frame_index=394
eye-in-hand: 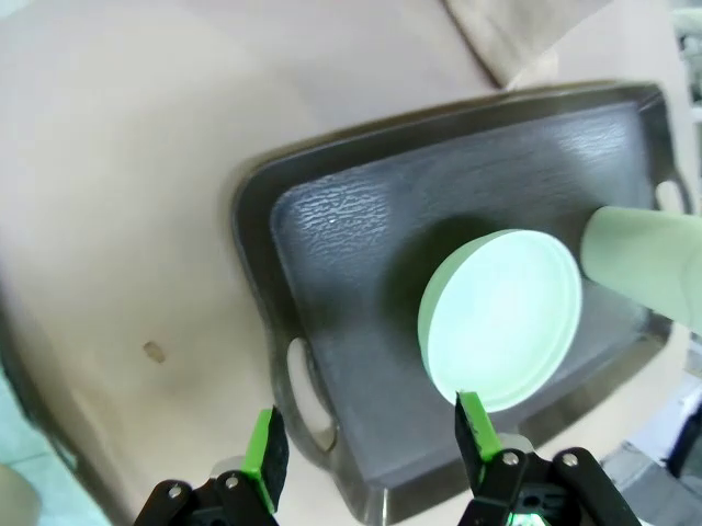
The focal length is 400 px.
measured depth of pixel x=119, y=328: 20.0 cm.
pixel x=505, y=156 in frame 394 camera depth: 25.0 cm.
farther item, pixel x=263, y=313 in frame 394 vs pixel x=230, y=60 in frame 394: Pixel x=263, y=313 in frame 394.
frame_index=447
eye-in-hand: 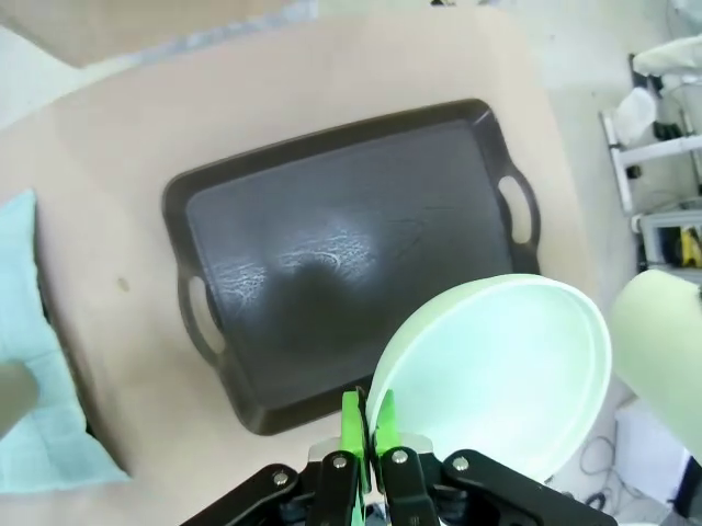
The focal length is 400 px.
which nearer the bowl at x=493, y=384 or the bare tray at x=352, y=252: The bowl.
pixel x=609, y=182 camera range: 153.0 cm.
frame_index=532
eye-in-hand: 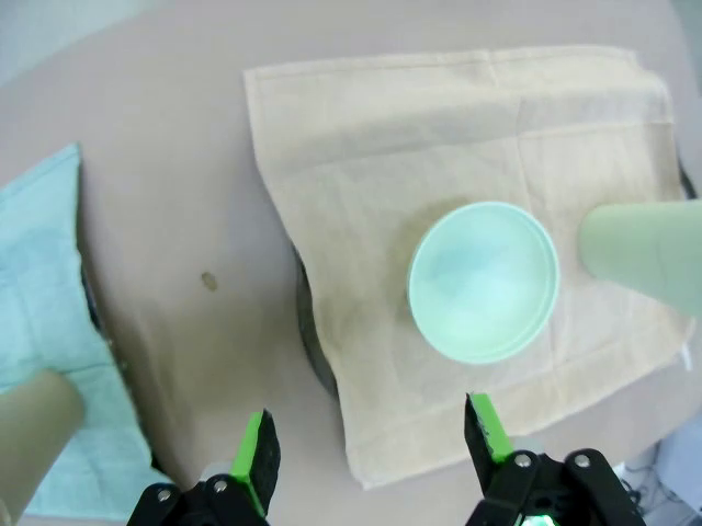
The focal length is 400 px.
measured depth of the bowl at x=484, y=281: 29.7 cm.
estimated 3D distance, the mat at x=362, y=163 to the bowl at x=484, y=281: 12.9 cm.
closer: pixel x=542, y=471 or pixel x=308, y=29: Pixel x=542, y=471.
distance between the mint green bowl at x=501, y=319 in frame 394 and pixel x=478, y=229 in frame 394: 6.2 cm.
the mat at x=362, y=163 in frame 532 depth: 28.4 cm.
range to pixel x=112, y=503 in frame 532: 28.2 cm.
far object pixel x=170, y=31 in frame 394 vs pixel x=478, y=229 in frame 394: Pixel x=478, y=229 in frame 394.
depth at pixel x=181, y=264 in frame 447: 38.5 cm.
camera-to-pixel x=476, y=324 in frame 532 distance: 29.8 cm.
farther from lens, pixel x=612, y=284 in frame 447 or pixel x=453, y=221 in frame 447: Pixel x=612, y=284 in frame 447.
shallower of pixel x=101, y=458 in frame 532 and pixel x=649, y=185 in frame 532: Pixel x=101, y=458 in frame 532.
